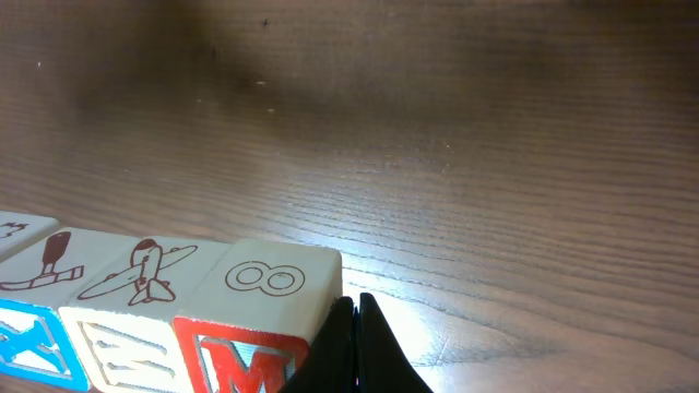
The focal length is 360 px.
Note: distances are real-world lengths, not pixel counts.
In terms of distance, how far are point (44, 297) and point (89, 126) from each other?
19.9 cm

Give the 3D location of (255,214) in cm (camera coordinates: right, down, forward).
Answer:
(-5.7, 1.2, 22.0)

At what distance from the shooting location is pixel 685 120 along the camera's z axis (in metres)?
0.17

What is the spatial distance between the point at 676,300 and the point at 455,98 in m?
0.15

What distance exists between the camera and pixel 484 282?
0.640 ft

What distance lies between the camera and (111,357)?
0.293 ft

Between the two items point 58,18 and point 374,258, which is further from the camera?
point 58,18

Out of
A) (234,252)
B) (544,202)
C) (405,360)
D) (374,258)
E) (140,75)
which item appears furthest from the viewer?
(140,75)

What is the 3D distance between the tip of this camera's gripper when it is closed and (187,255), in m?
0.05

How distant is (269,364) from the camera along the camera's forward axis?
79 millimetres

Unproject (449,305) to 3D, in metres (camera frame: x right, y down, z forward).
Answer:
(0.059, 0.063, 0.201)

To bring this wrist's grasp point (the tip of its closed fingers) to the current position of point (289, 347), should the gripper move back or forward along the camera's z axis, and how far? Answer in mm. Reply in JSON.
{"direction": "back", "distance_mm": 20}

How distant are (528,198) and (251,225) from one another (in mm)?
159

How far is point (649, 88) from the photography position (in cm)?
16.8

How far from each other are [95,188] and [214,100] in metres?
0.11

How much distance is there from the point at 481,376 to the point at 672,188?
0.451 feet

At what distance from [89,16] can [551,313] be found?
33.7cm

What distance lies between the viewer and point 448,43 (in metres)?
0.18

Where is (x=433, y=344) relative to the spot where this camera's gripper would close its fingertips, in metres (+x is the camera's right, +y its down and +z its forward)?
(0.051, 0.052, 0.110)

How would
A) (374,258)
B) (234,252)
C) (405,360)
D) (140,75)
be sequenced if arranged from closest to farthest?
(405,360), (234,252), (374,258), (140,75)

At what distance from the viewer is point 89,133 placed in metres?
0.24

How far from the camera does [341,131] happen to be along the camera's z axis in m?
0.20

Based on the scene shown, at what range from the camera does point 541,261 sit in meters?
0.19

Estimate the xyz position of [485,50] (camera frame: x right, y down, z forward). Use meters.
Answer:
(0.072, -0.074, 0.181)

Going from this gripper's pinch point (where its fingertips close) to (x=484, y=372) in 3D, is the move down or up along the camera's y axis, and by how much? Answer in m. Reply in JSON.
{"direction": "down", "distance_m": 0.066}

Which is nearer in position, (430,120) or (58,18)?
(430,120)

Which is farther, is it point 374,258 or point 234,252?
point 374,258
